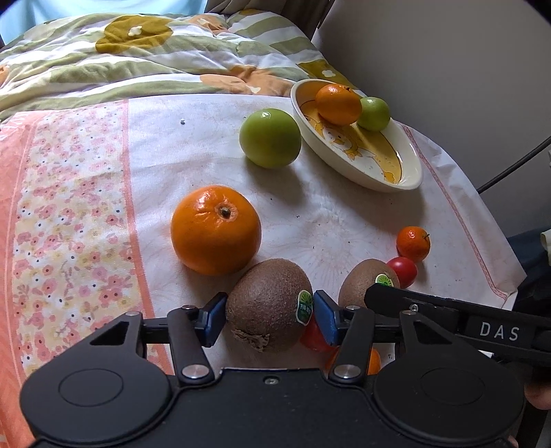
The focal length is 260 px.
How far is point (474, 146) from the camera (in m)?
0.647
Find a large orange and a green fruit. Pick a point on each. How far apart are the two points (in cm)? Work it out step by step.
Large orange: at (215, 226), depth ≈ 14.3 cm
Green fruit: at (270, 140), depth ≈ 20.5 cm
Gap across the image ≈ 8.2 cm
Depth gap = 20.5 - 14.3 = 6.2 cm
Straight-line distance = sqrt(gap across the image^2 + depth gap^2) = sqrt(8.2^2 + 6.2^2) = 10.3 cm
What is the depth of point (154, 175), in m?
0.192
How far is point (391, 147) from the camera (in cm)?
34.3
